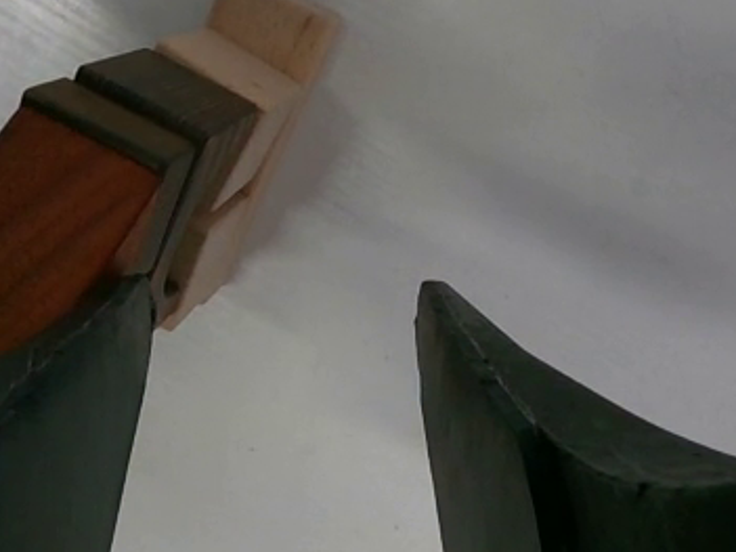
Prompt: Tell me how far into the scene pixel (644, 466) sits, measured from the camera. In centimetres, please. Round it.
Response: That's 7 centimetres.

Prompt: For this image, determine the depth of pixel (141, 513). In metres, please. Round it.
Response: Pixel (141, 513) sits about 0.29 metres away.

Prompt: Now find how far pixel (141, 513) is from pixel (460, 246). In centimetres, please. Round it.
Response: Just about 15 centimetres.

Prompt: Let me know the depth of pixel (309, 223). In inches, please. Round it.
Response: Its depth is about 9 inches.

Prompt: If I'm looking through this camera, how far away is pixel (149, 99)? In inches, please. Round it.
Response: Looks like 6 inches.

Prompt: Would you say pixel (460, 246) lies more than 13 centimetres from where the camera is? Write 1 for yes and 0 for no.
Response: 1

